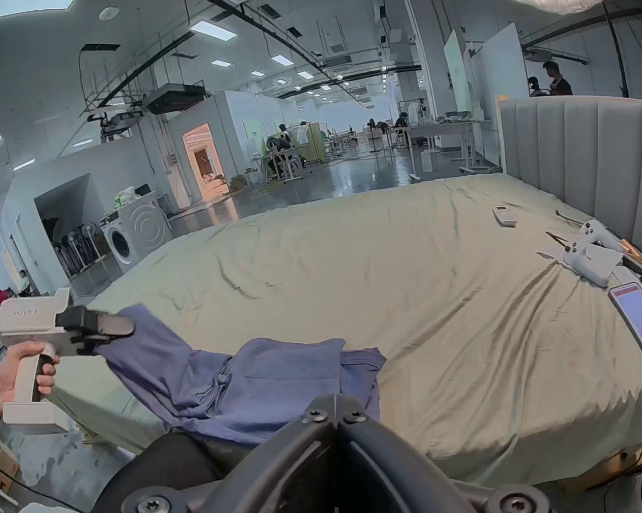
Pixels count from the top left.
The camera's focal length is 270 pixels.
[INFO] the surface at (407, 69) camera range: 592 centimetres
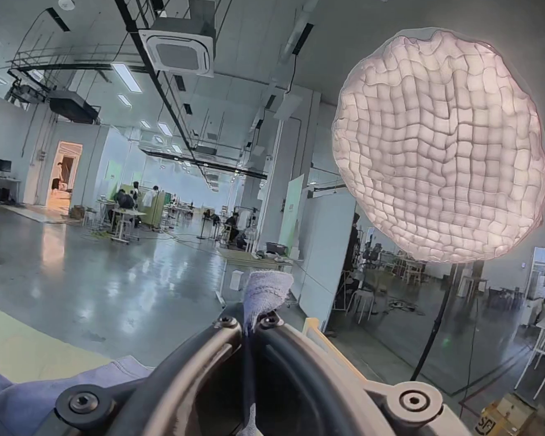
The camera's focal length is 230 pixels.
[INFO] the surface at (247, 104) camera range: 726 centimetres
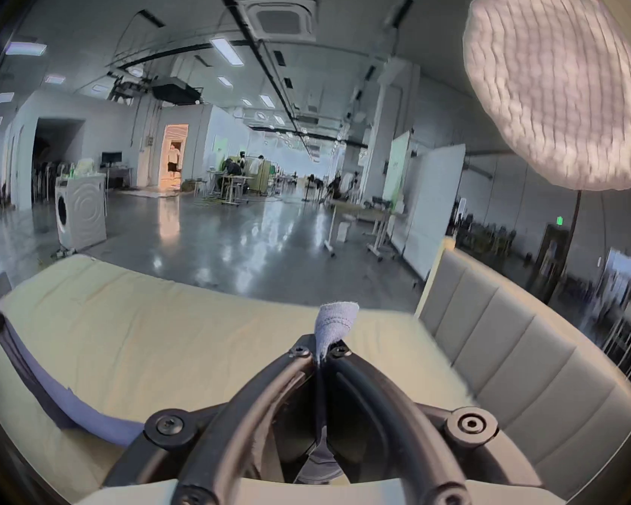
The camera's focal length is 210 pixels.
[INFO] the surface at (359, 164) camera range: 680 centimetres
